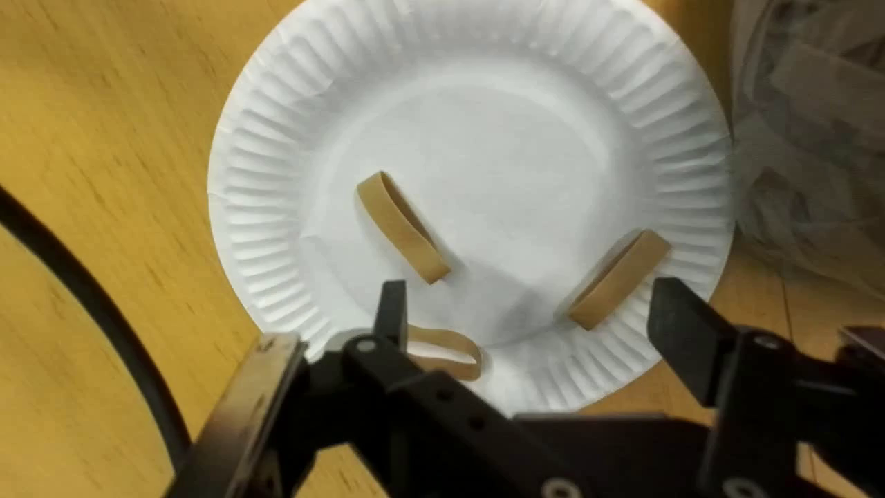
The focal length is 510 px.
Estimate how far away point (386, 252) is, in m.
0.243
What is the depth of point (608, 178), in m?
0.217
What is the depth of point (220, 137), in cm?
21.8
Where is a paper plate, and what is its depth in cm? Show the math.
Location: (529, 109)
Edges: (209, 206), (729, 206)
Span in the image = 729 − 209 = 520 px
Real span ≈ 22.5 cm
Depth = focal length × real span ÷ span in the image = 510 × 22.5 ÷ 520 = 22.1 cm
